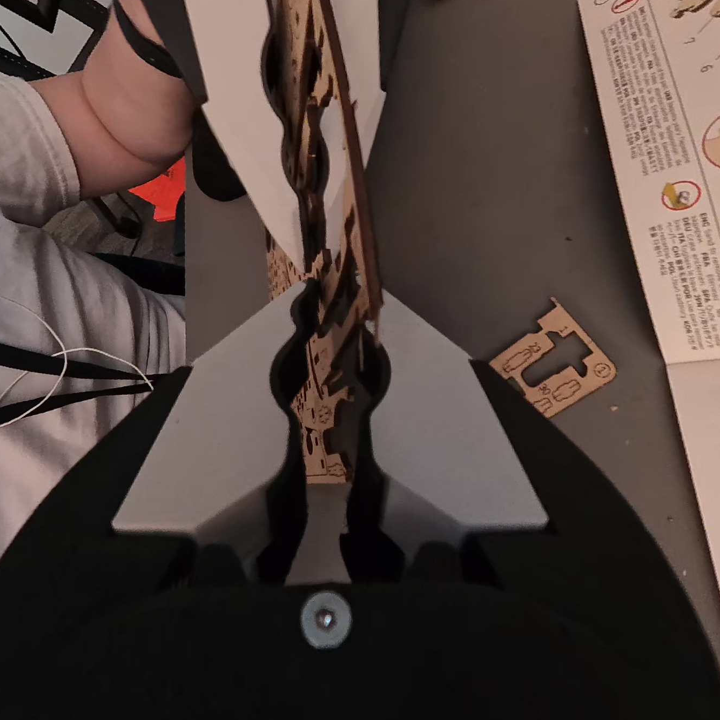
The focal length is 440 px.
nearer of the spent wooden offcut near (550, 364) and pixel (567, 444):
Pixel (567, 444)
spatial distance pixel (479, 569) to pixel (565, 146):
16.3 centimetres
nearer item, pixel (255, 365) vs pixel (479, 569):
Pixel (479, 569)
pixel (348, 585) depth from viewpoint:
5.6 centimetres
